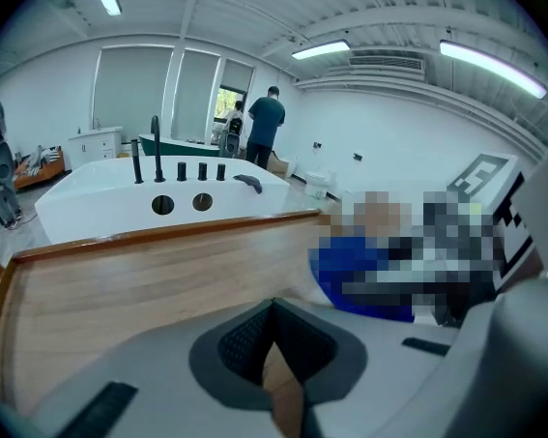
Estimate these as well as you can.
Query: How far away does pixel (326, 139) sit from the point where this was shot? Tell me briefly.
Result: Somewhere near 11 feet.
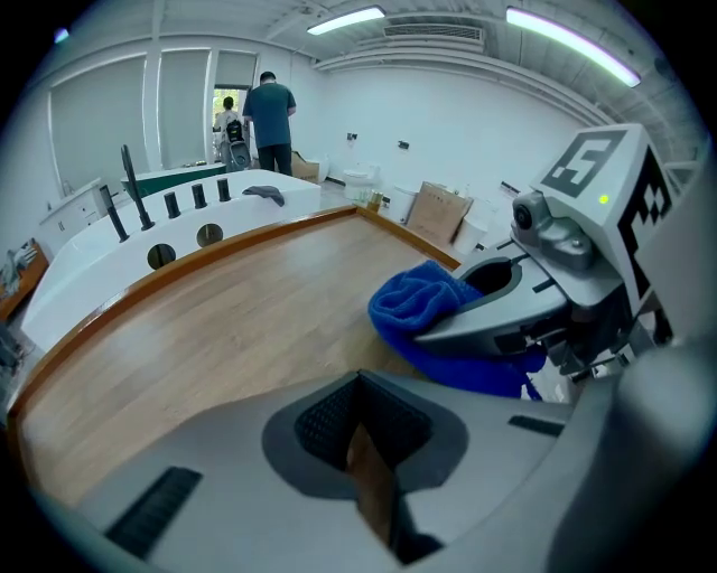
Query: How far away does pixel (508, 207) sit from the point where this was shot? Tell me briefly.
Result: Somewhere near 6 feet.
